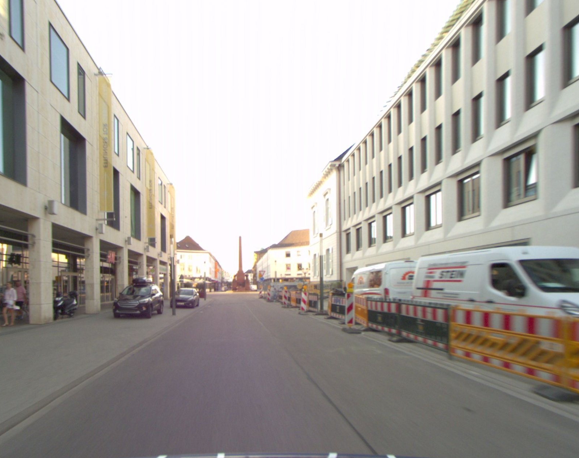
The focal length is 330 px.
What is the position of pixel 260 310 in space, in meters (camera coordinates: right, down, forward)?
(-2.01, 5.30, 21.21)

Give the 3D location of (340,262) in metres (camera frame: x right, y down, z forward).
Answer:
(4.49, 3.32, 33.04)

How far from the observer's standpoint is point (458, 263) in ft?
32.9

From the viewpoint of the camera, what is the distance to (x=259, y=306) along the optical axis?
25518 mm

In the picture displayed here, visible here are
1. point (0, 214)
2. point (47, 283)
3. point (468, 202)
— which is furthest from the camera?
point (468, 202)

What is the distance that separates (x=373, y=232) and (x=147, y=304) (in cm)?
1821

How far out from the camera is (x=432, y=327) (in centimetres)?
768

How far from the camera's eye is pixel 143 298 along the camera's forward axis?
48.2 ft

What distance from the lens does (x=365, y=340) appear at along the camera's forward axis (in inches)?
404

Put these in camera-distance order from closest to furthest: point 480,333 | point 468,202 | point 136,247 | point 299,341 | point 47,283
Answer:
point 480,333 < point 299,341 < point 47,283 < point 468,202 < point 136,247

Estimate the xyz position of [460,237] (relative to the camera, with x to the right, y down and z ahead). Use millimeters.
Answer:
(7346, 587, 16906)

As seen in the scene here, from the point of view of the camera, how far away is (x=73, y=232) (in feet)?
46.9

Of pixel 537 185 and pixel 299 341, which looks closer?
pixel 299 341

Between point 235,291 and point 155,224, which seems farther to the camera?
point 235,291

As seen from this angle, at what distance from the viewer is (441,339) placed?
7.23 m

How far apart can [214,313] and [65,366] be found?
13.8 metres

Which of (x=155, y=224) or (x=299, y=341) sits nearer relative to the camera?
(x=299, y=341)

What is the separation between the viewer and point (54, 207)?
12107mm

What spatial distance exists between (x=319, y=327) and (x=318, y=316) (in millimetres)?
4157

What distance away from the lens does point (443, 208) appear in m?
18.6

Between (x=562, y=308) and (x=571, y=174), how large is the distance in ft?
23.2

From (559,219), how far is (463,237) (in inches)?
173

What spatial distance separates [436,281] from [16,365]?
11.2m
